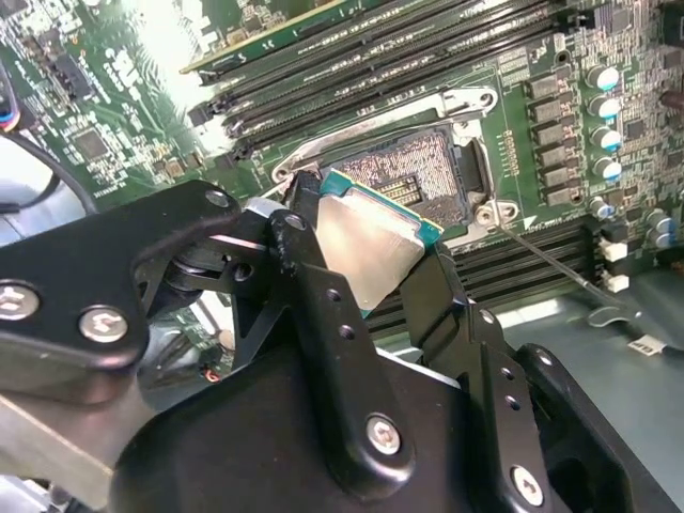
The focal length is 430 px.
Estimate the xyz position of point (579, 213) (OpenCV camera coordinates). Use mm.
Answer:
(117, -20, 205)

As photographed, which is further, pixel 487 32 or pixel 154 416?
pixel 487 32

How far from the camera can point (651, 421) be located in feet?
0.55

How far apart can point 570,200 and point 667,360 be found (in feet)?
0.27

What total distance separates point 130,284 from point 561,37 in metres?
0.18

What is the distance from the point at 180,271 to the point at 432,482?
6.9cm

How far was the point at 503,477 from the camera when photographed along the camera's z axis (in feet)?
0.21

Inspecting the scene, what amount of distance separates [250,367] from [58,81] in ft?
0.56

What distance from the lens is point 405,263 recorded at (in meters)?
0.15

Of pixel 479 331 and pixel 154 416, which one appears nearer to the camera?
pixel 154 416

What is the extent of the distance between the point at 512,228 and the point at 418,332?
0.342 ft

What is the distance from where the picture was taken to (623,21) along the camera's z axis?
0.16 meters

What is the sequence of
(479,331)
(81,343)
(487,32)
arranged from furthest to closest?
(487,32) → (479,331) → (81,343)

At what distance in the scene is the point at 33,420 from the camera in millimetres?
53

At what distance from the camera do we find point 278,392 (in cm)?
6.7

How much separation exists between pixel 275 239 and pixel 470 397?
5.6cm

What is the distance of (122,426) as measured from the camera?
5.8cm

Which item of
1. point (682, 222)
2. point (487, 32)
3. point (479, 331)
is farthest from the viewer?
point (682, 222)

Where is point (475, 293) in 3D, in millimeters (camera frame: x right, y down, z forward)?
(73, 21, 228)

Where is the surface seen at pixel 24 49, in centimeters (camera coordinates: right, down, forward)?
(-12.7, -8.2, 16.8)

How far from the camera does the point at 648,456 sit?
0.16 m

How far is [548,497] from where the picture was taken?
0.07 meters
